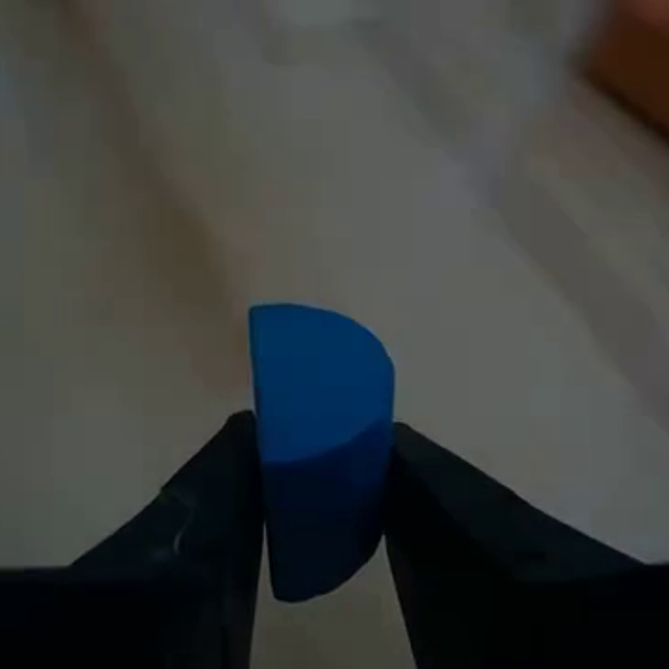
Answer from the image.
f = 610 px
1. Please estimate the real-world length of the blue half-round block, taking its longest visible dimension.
My estimate is 1.7 in.
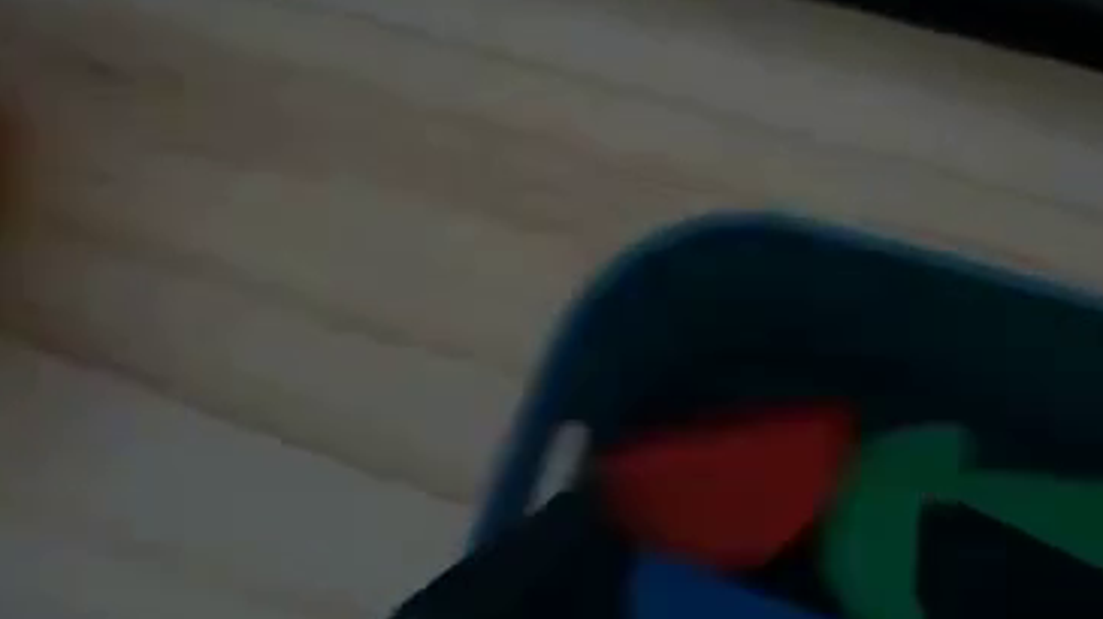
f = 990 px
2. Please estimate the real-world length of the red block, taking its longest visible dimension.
My estimate is 1.5 in.
